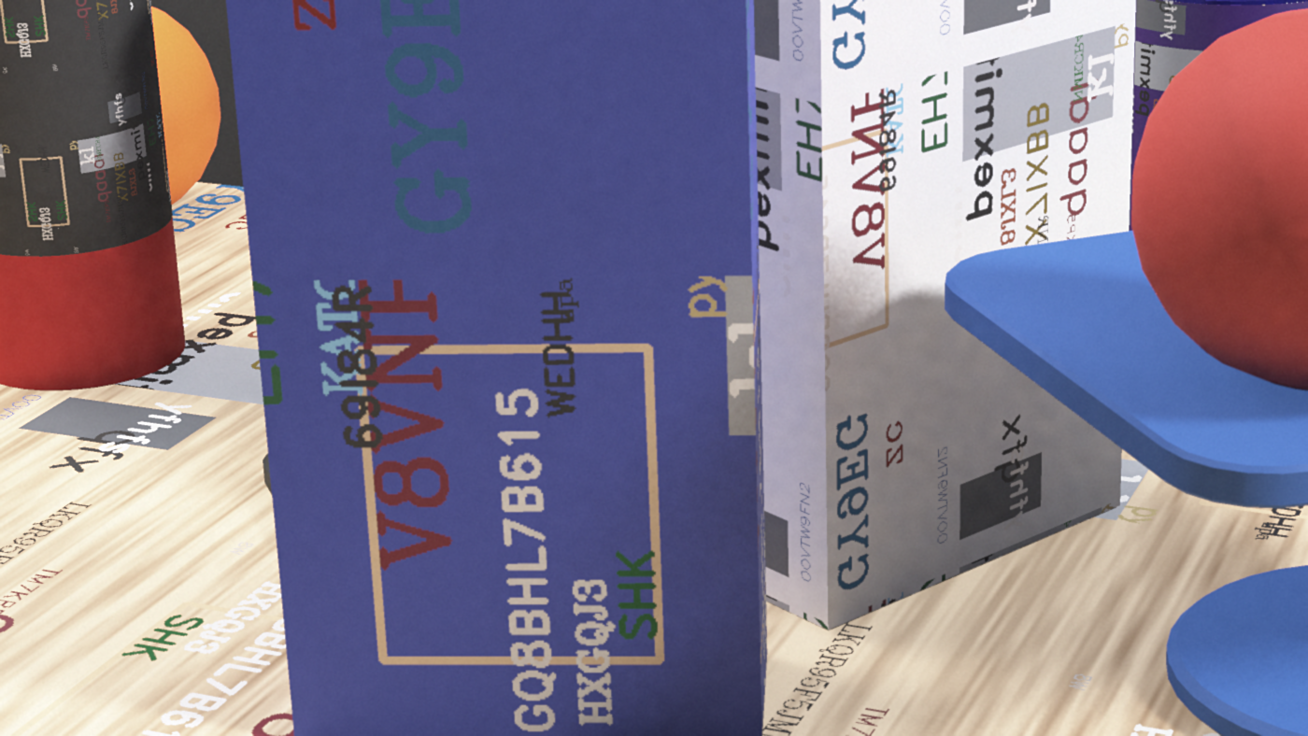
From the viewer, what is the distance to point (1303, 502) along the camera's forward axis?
1.536 feet

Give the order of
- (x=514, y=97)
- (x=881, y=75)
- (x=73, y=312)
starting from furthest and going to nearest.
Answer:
1. (x=73, y=312)
2. (x=881, y=75)
3. (x=514, y=97)

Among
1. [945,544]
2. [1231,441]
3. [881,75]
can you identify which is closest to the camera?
[1231,441]

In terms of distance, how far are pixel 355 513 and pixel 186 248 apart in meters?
0.35

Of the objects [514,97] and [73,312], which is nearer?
[514,97]

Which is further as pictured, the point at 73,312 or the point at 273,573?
the point at 73,312

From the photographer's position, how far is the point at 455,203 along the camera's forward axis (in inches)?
20.43

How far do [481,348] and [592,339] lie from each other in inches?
0.87

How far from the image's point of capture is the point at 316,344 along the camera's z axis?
1.743 feet

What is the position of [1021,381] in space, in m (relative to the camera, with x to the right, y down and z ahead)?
(0.085, 0.003, 0.623)

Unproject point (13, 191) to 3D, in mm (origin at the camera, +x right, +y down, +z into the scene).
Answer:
(-176, -48, 739)

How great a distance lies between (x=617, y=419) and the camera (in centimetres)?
53.3

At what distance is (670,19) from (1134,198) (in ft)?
0.30

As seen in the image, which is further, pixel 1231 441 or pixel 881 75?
pixel 881 75

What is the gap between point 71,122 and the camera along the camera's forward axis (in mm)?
734

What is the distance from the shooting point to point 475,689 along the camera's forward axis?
55.7cm

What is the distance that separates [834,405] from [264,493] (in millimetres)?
174

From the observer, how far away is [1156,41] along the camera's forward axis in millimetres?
660

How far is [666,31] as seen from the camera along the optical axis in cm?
50.4

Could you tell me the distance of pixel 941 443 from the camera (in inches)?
24.04

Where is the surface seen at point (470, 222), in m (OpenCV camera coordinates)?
(-0.035, -0.028, 0.520)

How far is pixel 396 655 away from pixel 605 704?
0.04 m

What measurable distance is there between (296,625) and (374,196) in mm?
95
